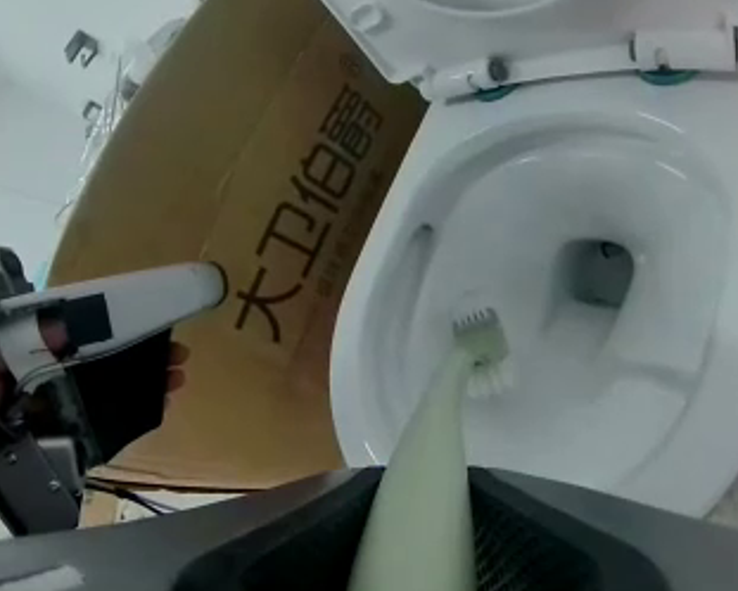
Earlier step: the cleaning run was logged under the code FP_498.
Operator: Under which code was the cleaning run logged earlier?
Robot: The cleaning run was logged under the code FP_498.
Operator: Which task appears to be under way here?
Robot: Cleaning a toilet
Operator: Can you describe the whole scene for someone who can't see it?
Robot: A gripper at the bottom edge holds a pale green brush inside a white toilet bowl with its seat raised. To the left stands a large brown cardboard box with dark Chinese lettering, and in front of it is a white and black device with someone's fingertips showing beside it.
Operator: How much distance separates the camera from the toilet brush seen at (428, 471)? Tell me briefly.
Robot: The distance between the lens and the toilet brush seen at (428, 471) is 0.097 metres.
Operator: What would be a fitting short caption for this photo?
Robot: Gripper brushing a toilet bowl
